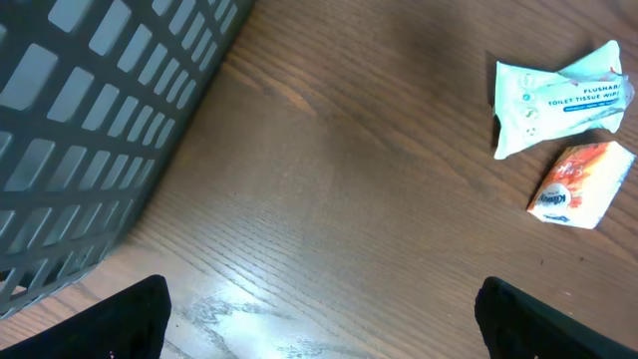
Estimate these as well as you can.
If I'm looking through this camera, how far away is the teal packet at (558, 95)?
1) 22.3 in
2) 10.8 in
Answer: 2)
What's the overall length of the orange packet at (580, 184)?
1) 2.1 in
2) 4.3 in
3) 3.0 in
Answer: 3)
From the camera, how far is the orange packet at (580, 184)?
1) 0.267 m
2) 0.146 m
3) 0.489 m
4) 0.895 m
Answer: 1)
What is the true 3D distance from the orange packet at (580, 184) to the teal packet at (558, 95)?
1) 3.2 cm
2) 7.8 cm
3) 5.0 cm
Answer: 2)
